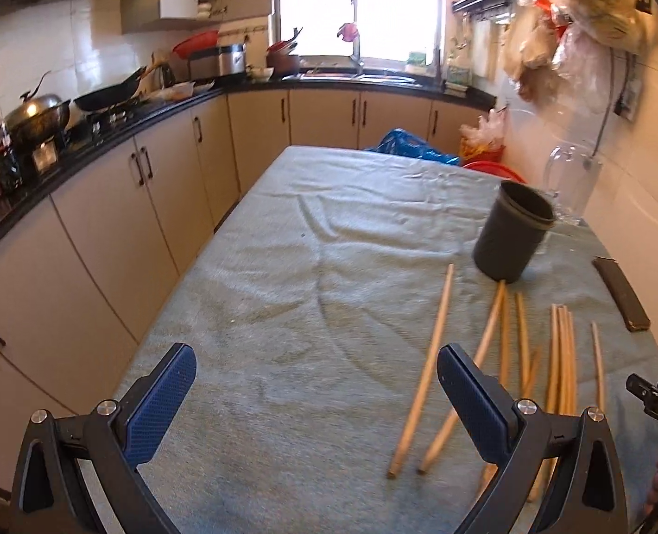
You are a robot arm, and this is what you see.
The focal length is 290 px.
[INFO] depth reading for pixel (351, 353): 23 cm
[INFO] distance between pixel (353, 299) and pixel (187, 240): 118 cm
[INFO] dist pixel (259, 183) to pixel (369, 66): 167 cm
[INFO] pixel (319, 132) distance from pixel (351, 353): 140 cm
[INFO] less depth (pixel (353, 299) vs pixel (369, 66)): pixel (353, 299)
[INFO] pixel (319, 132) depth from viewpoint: 139 cm
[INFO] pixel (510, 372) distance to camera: 22 cm
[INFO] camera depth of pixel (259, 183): 45 cm
